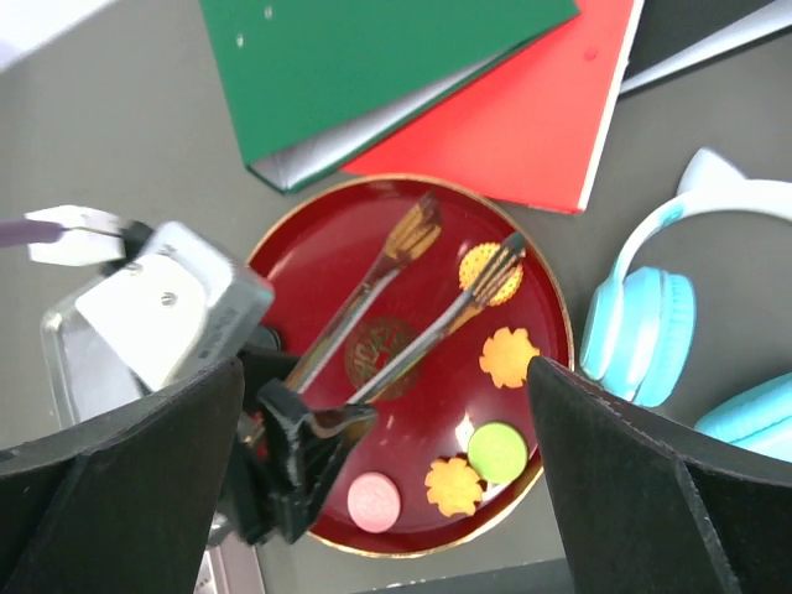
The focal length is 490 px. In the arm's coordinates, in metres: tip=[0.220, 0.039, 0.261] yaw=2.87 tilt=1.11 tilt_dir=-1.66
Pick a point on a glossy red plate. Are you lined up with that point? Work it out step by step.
Glossy red plate: pixel (319, 250)
Spot straight below the gripper: (495, 389)
Offset right in the picture ≈ -0.152 m
Offset up in the picture ≈ 0.125 m
Picture right, in the arm's axes = (cos(yaw), sin(yaw)) = (cos(2.87), sin(2.87)) = (-0.963, 0.268)
Picture up, in the arm's axes = (-sin(yaw), cos(yaw)) = (-0.268, -0.963)
Move = offset right * picture right + offset up * picture up = -0.152 * (-0.963, 0.268) + 0.125 * (-0.268, -0.963) = (0.113, -0.161) m
Target = tip + move = (0.220, 0.039) + (0.113, -0.161) = (0.333, -0.122) m
Distance to move = sqrt(0.113^2 + (-0.161)^2) = 0.197 m
Lined up (within 0.02 m)? 0.197 >= 0.02, so no
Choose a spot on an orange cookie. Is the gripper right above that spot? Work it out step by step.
Orange cookie: pixel (452, 482)
Spot straight below the gripper: (495, 389)
Offset right in the picture ≈ -0.033 m
Offset up in the picture ≈ -0.068 m
Picture right, in the arm's axes = (cos(yaw), sin(yaw)) = (cos(2.87), sin(2.87)) = (-0.963, 0.268)
Picture up, in the arm's axes = (-sin(yaw), cos(yaw)) = (-0.268, -0.963)
Move = offset right * picture right + offset up * picture up = -0.033 * (-0.963, 0.268) + (-0.068) * (-0.268, -0.963) = (0.050, 0.057) m
Target = tip + move = (0.220, 0.039) + (0.050, 0.057) = (0.270, 0.096) m
Distance to move = sqrt(0.050^2 + 0.057^2) = 0.076 m
Lined up (within 0.02 m)? 0.076 >= 0.02, so no
